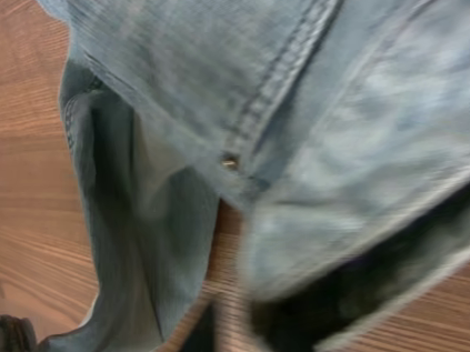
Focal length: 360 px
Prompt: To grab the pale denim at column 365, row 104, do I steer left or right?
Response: Right, as far as I can tell.

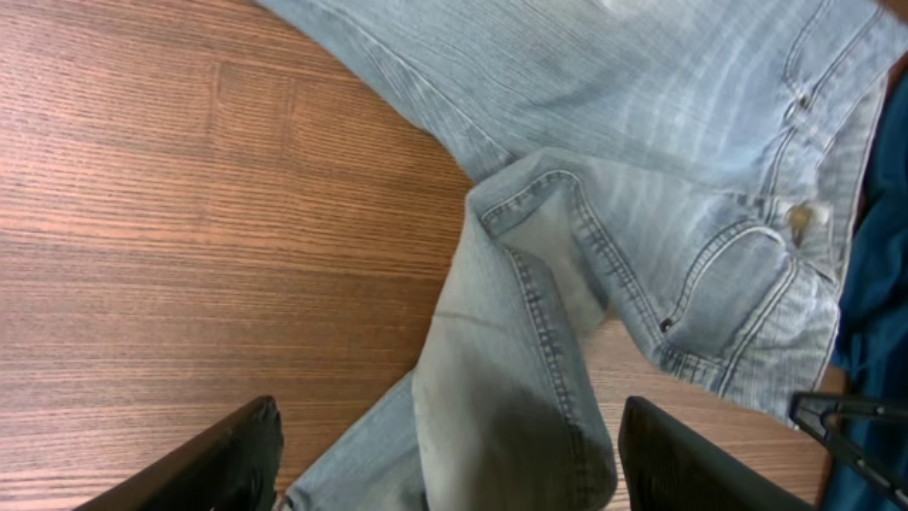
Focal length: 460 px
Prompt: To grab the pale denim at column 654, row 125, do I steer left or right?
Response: Right, as far as I can tell.

